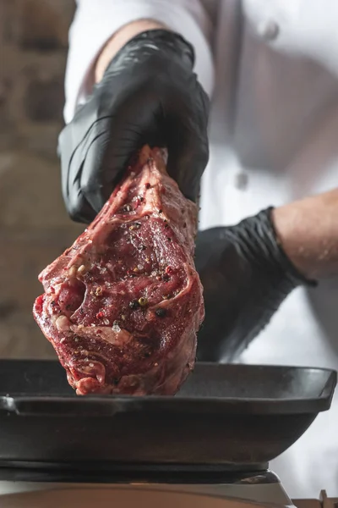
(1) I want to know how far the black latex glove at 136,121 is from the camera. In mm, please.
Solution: Its depth is about 953 mm.
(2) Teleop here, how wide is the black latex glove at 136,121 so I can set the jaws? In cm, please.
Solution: Around 11.9 cm across.
